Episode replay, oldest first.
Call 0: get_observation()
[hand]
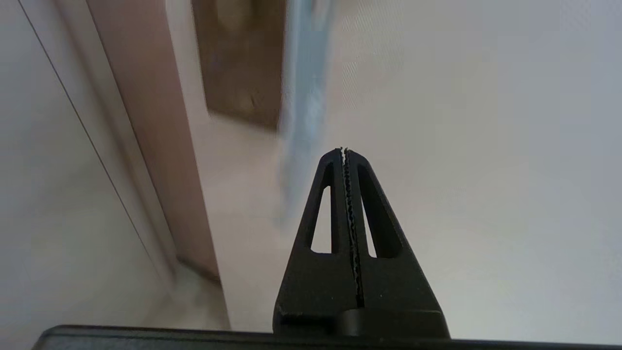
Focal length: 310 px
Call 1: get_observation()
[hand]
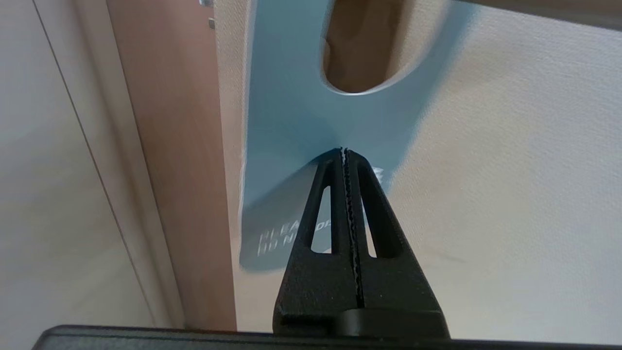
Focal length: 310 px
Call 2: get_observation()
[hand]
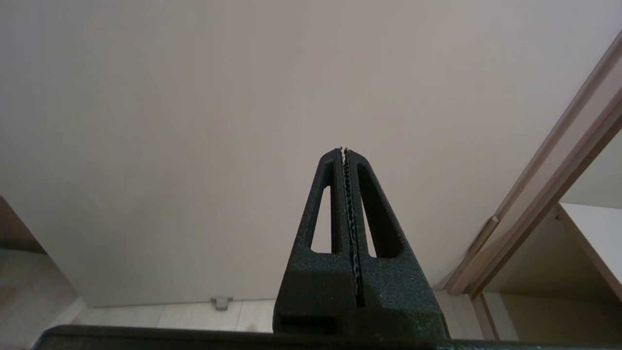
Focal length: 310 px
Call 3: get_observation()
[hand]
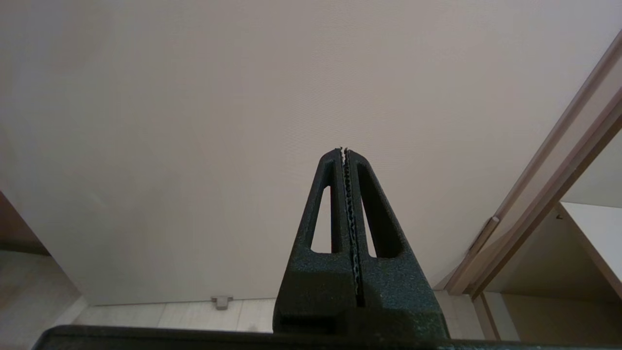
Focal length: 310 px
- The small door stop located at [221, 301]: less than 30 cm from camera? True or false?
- false
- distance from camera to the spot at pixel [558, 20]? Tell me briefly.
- Estimated at 39.1 cm.
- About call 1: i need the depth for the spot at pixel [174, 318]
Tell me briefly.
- Somewhere near 84.3 cm.
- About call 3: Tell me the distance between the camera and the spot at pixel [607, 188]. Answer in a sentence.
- I'd estimate 54.7 cm.
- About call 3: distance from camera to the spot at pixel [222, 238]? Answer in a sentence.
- The depth is 61.5 cm.
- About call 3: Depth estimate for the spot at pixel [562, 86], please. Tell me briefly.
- Looks like 45.2 cm.
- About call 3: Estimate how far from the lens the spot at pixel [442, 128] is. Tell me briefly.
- 48.5 cm or so.
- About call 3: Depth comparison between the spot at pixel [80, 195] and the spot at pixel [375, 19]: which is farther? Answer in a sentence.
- The spot at pixel [80, 195], it's more distant.
